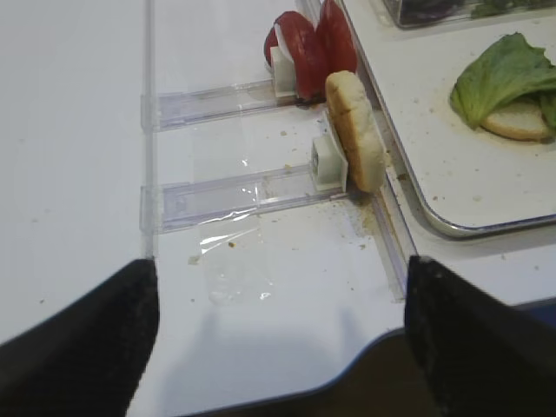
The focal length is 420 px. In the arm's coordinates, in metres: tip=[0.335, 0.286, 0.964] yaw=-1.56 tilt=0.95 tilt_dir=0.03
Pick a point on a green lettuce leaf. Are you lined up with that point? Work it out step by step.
Green lettuce leaf: pixel (512, 69)
Going straight down, the gripper lands at: (288, 381)
Error right in the picture ≈ 0.184 m
Error up in the picture ≈ 0.223 m
Picture right, in the arm's axes = (cos(yaw), sin(yaw)) = (cos(-1.56), sin(-1.56)) = (0.011, -1.000)
Picture up, in the arm's axes = (-sin(yaw), cos(yaw)) = (1.000, 0.011)
Move = error right × picture right + error up × picture up = 0.184 × (0.011, -1.000) + 0.223 × (1.000, 0.011) = (0.225, -0.182) m
New position = tip + move = (0.335, 0.286) + (0.225, -0.182) = (0.560, 0.104) m
Length of the move = √(0.225² + (-0.182)²) = 0.289 m
Lined up (within 0.02 m)? 0.289 ≥ 0.02, so no
